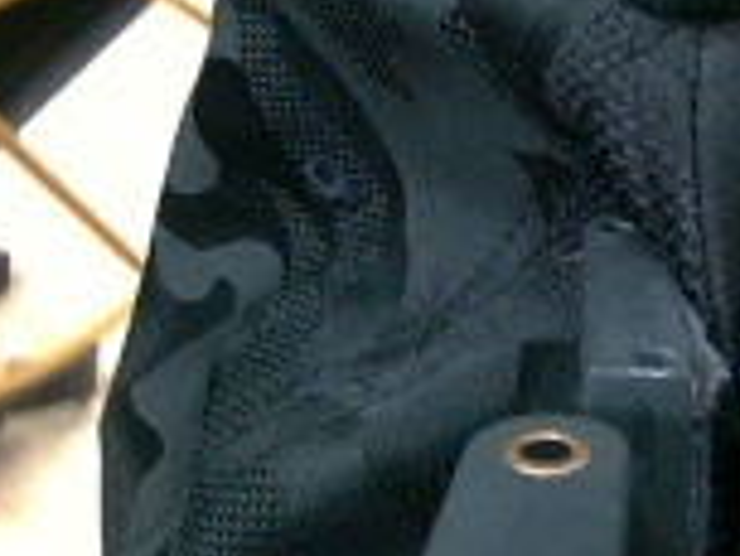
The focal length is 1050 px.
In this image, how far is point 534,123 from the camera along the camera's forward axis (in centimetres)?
11.0

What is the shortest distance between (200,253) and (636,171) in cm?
8.2

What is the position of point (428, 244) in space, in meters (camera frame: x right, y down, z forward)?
(0.007, -0.004, 0.126)

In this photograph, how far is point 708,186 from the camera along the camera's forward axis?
88 mm

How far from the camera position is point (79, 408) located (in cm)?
49.1

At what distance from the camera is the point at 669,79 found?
0.091m

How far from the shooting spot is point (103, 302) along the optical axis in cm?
53.1

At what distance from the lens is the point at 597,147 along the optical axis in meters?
0.098

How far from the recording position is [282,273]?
14.7 centimetres

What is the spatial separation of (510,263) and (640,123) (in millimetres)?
26

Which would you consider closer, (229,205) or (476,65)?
(476,65)

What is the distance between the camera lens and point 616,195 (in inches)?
3.85

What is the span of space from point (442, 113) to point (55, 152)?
0.521 meters

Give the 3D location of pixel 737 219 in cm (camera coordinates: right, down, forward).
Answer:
(3.2, -0.5, 8.7)

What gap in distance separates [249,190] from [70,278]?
16.46 inches

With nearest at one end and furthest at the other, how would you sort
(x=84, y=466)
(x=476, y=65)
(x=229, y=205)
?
(x=476, y=65) < (x=229, y=205) < (x=84, y=466)

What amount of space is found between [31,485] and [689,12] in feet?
1.419

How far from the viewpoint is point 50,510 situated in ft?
1.537

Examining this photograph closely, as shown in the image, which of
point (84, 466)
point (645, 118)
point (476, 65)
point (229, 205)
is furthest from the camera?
point (84, 466)

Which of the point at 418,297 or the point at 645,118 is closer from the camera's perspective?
the point at 645,118

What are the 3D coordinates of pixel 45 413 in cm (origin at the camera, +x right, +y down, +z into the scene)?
(-13.5, 5.8, 50.0)

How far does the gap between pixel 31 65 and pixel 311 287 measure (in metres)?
1.692
